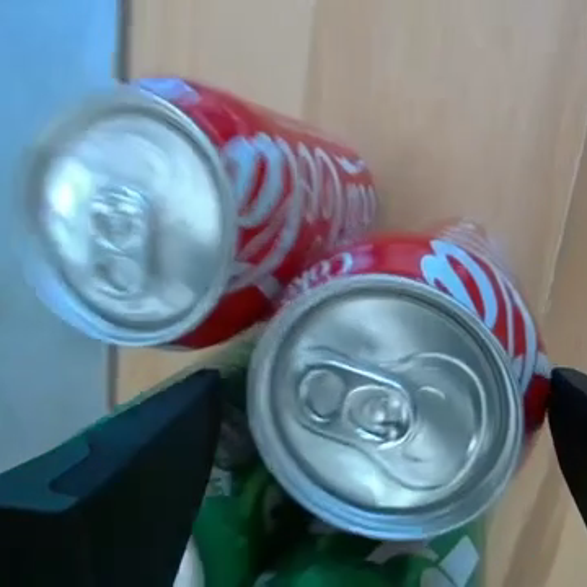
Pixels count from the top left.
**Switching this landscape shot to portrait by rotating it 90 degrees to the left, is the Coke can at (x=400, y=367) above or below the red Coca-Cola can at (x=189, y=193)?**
above

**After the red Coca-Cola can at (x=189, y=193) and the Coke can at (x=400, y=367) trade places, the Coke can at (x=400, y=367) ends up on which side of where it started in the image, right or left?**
left

